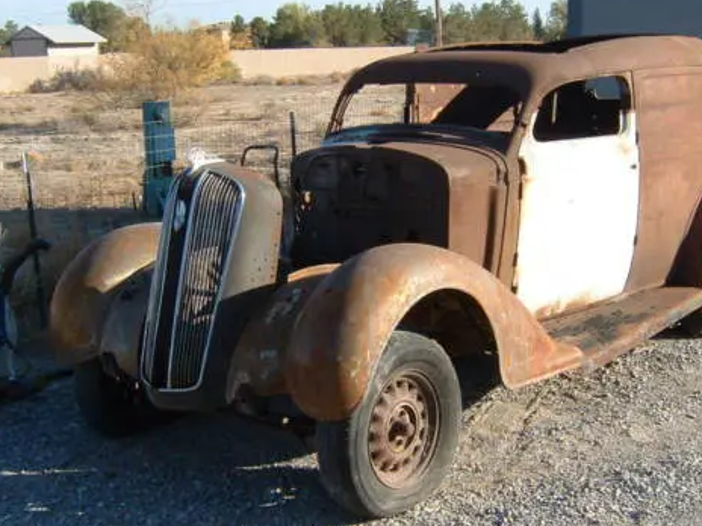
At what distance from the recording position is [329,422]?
14.8 feet

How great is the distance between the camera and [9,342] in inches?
253

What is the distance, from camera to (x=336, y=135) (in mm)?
6454

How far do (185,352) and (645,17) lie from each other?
6729 millimetres

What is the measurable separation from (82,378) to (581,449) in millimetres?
2598

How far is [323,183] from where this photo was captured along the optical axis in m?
5.85

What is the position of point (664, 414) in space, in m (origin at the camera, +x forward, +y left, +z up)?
(5.89, -1.70, -0.82)

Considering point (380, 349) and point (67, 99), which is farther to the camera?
point (67, 99)

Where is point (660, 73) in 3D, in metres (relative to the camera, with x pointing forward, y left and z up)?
(6.66, -1.91, 1.17)

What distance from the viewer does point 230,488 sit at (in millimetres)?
5105

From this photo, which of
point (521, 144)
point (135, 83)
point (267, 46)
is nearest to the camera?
point (521, 144)

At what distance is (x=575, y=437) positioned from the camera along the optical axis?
18.4 feet

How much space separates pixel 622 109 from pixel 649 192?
20.8 inches

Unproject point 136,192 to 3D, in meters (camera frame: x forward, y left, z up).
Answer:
(13.27, 2.62, 0.86)

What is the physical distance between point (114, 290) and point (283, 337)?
1.33 m

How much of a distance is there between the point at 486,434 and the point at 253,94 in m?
36.3

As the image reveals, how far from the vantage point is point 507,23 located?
205ft

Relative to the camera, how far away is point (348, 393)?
4.32m

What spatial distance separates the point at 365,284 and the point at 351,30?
7074 centimetres

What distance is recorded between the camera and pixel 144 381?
195 inches

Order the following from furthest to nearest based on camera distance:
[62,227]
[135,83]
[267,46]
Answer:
[267,46]
[135,83]
[62,227]

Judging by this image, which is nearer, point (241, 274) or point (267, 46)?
point (241, 274)

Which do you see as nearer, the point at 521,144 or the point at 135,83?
the point at 521,144
